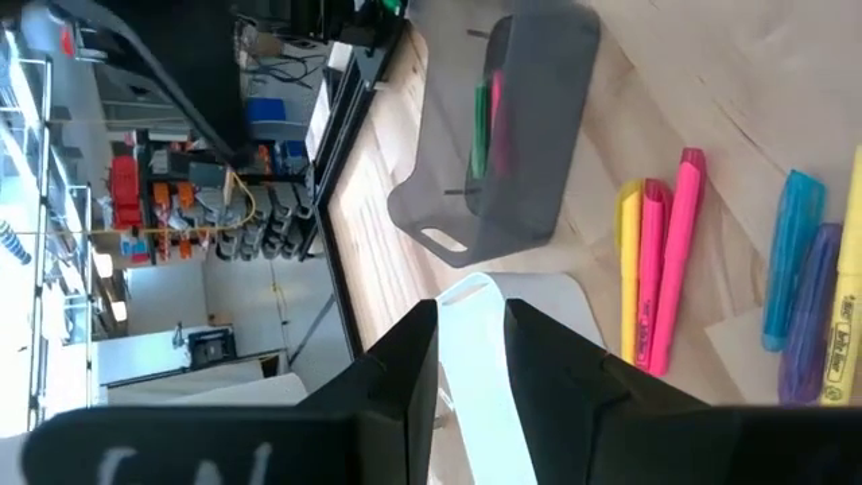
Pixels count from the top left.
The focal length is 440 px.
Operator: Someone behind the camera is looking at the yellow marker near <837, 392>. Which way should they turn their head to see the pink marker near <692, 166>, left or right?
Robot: Left.
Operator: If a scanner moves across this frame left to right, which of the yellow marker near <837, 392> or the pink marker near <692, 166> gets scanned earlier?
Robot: The pink marker.
